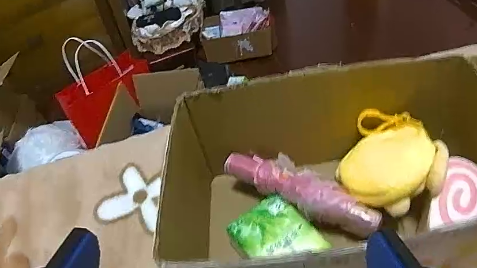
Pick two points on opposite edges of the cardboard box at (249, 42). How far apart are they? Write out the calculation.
Actual size ≈ 24.7 cm
Edges: (203, 48), (275, 40)
Size in the image = √((275 − 203)² + (48 − 40)²) = 72 px
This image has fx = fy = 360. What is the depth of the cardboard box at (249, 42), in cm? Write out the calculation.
Distance = focal length × actual size / size in the image = 360 × 24.7 / 72 = 123.5 cm
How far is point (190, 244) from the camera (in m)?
0.247
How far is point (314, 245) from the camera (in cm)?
24.9
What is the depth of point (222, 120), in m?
0.292
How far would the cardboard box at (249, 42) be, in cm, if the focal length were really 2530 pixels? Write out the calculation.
Distance = focal length × actual size / size in the image = 2530 × 24.7 / 72 = 867.9 cm
